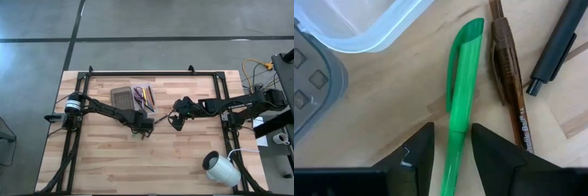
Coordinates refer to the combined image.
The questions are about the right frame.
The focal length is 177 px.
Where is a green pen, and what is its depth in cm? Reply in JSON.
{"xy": [460, 103], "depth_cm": 9.9}
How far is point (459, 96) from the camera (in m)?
0.098
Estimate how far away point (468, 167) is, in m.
0.112
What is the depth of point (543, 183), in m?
0.045
